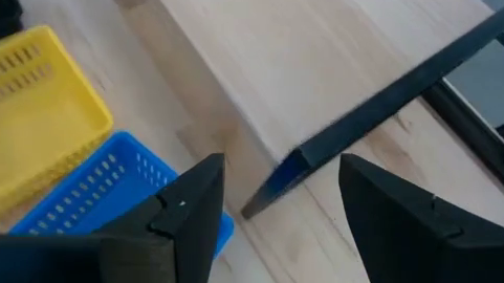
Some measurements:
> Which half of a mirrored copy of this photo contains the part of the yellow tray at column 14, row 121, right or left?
right
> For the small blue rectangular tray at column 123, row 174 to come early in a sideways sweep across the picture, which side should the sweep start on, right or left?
left
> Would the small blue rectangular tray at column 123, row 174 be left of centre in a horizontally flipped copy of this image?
no
